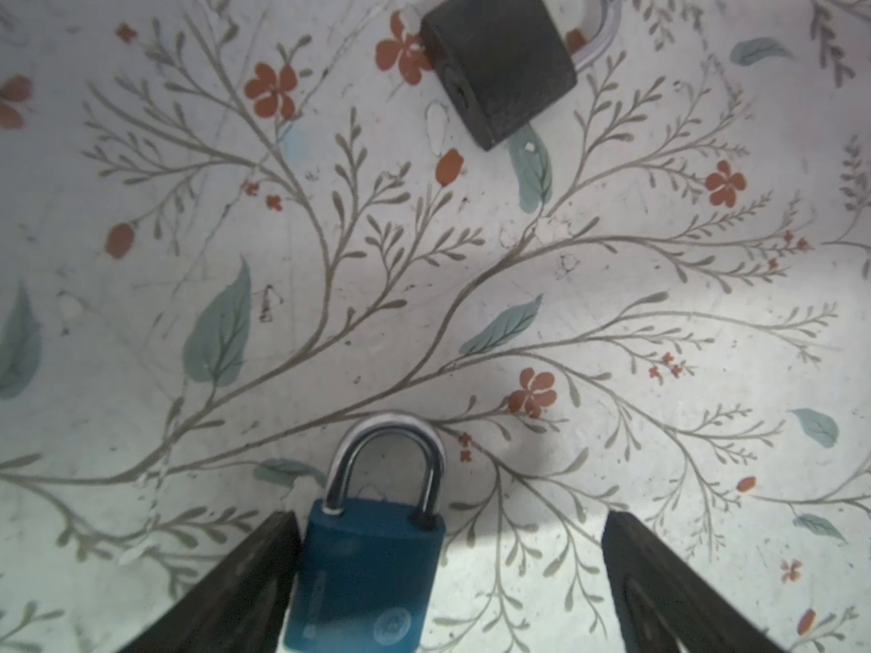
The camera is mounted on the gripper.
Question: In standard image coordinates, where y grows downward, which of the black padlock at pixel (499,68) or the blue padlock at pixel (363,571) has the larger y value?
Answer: The blue padlock

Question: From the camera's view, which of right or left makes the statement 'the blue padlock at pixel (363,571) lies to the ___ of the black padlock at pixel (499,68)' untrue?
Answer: Right

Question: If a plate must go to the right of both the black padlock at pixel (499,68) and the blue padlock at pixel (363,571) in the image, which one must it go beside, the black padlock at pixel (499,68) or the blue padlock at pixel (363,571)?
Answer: The black padlock

